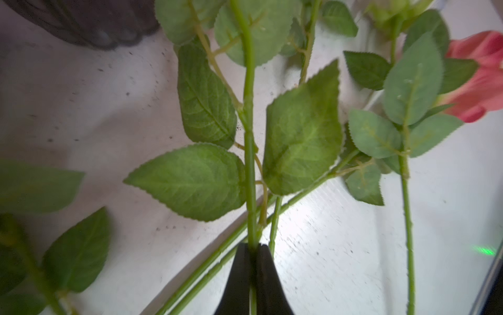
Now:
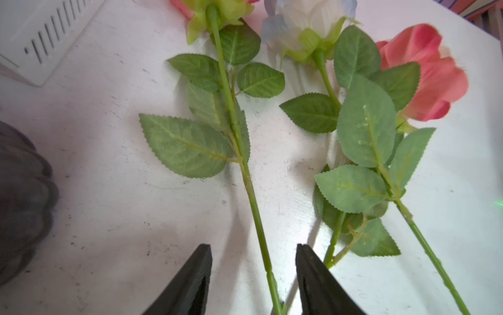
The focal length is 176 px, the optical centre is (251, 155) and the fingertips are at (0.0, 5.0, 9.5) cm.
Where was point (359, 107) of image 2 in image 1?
[414, 63]
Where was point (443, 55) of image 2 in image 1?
[501, 66]
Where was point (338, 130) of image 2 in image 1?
[387, 80]
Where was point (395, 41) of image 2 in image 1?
[468, 40]
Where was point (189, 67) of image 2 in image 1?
out of view
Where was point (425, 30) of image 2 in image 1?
[498, 39]
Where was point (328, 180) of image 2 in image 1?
[359, 117]
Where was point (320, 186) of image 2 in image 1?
[350, 119]
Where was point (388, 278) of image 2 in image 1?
[363, 225]
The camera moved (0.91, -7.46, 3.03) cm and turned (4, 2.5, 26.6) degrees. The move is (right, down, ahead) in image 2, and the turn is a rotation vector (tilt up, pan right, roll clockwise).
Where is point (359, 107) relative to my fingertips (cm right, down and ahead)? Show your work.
In image 1: (414, 63)
Lens distortion: small
Corrected for the turn = (414, 63) rotated by (-4, -2.5, -26.6) degrees = (343, 24)
Disparity in y = 24 - 107 = -83 px
Pixels from centre = 24 - 155 = -131 px
Depth = (focal length * move down - pixels from centre * move ahead) / disparity = (176 * (-7.46) - (-131) * 3.03) / (-83) = (-1312.96 - (-396.93)) / (-83) = -916.03 / (-83) = 11.0 cm
Right of the camera ≈ 6.7 cm
Down from the camera ≈ -2.8 cm
Offset = (right, down, depth) - fingertips = (6.7, -2.8, 11.0) - (0.0, 5.0, 9.5) = (6.7, -7.8, 1.5) cm
Between the fingers? no
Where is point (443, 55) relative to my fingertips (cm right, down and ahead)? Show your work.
In image 1: (501, 66)
Lens distortion: small
Corrected for the turn = (501, 66) rotated by (-4, -2.5, -26.6) degrees = (412, -5)
Disparity in y = -5 - 55 = -60 px
Pixels from centre = -5 - 155 = -160 px
Depth = (focal length * move down - pixels from centre * move ahead) / disparity = (176 * (-7.46) - (-160) * 3.03) / (-60) = (-1312.96 - (-484.8)) / (-60) = -828.16 / (-60) = 13.8 cm
Right of the camera ≈ 15.1 cm
Down from the camera ≈ -7.3 cm
Offset = (right, down, depth) - fingertips = (15.1, -7.3, 13.8) - (0.0, 5.0, 9.5) = (15.1, -12.3, 4.3) cm
Between the fingers? no
